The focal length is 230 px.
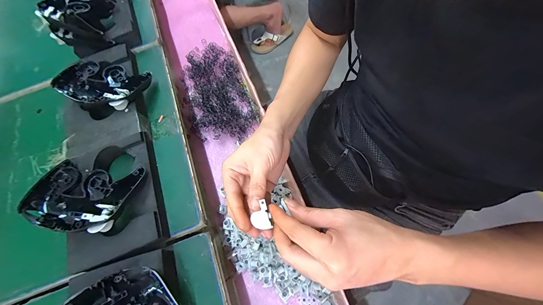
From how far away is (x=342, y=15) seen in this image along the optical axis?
0.323 metres

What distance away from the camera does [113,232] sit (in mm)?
313

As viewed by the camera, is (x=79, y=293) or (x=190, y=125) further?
(x=190, y=125)

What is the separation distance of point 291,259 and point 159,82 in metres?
0.416

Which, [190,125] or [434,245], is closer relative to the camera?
[434,245]

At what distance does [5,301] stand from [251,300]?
1.164 ft

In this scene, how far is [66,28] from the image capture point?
435mm

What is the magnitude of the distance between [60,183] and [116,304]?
0.593ft

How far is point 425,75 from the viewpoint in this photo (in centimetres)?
22.4

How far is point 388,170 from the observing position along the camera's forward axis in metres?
0.356

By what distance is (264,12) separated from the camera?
4.279 ft

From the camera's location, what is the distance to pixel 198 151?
1.595ft

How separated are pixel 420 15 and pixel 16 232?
0.614 metres

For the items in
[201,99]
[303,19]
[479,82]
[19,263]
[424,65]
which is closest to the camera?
[479,82]

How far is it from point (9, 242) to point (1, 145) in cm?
19.6

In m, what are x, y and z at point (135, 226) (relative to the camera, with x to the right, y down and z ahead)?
(-0.185, 0.101, 0.315)

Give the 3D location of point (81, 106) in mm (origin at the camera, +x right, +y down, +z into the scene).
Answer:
(-340, -82, 413)

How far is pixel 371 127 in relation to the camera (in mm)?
378

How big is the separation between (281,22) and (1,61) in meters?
1.251

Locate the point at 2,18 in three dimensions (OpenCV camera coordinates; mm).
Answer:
(-709, -355, 609)

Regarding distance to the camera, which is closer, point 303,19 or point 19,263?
point 19,263

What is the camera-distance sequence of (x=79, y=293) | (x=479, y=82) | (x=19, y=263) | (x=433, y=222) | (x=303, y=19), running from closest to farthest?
(x=479, y=82), (x=79, y=293), (x=19, y=263), (x=433, y=222), (x=303, y=19)

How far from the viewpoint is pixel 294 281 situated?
1.217 ft
